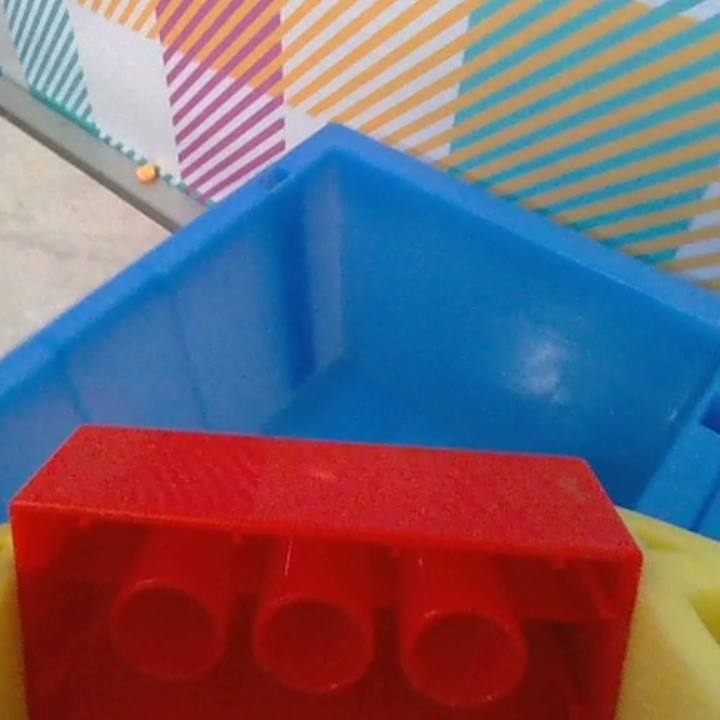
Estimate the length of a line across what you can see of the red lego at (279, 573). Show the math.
Physical size: about 6.3 cm
Endpoints: (19, 573), (639, 573)
Size in the image = 639 - 19 = 620 px
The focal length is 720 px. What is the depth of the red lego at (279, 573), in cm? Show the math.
Depth = focal length * physical size / size in the image = 720 * 6.3 / 620 = 7.3 cm
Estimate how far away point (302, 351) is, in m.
0.29
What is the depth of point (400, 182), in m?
0.23
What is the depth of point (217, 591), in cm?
7.0
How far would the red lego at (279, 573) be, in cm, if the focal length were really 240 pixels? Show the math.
Depth = focal length * physical size / size in the image = 240 * 6.3 / 620 = 2.4 cm
